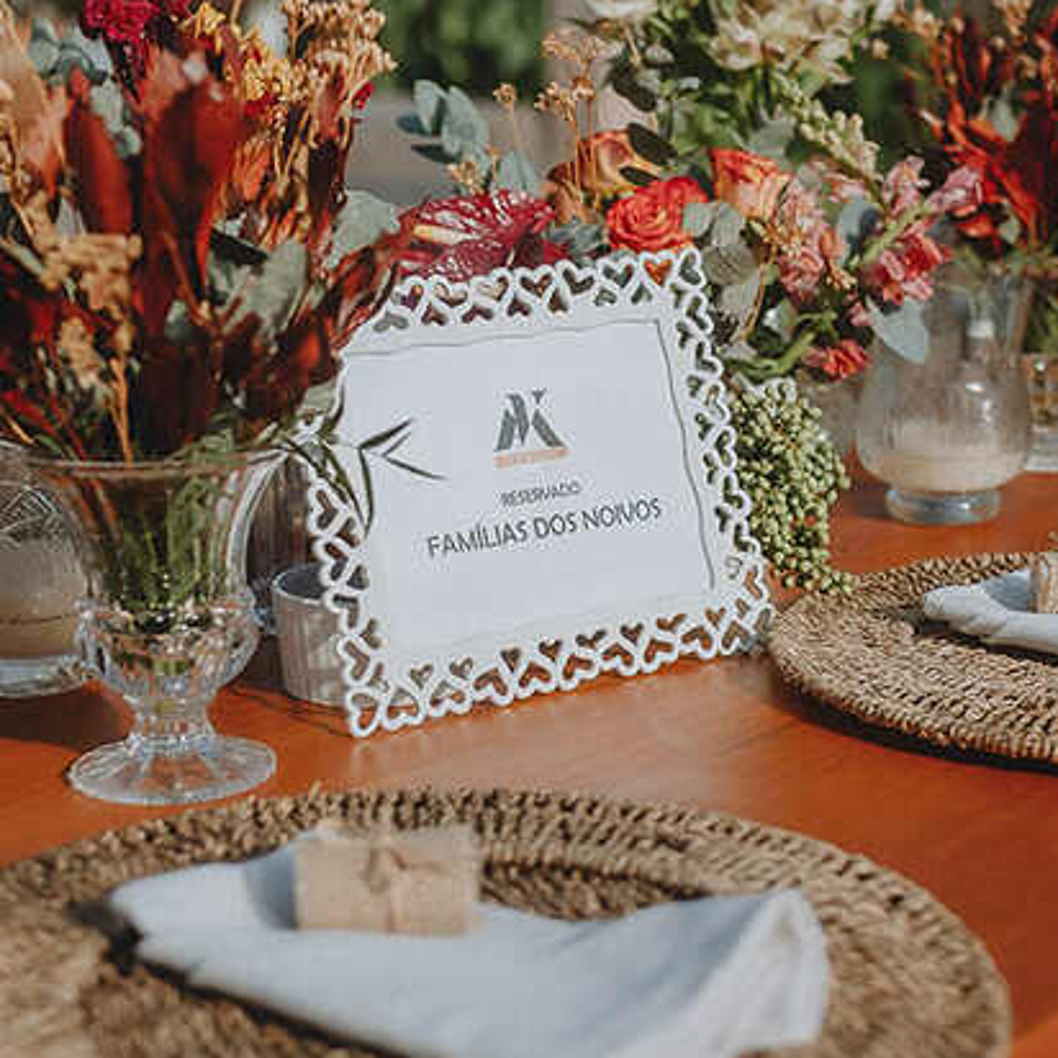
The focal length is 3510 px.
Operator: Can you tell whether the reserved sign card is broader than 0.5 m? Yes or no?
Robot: No.
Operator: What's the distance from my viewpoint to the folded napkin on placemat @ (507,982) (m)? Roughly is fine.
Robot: 1.1
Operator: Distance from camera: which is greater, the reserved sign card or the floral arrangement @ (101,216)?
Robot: reserved sign card
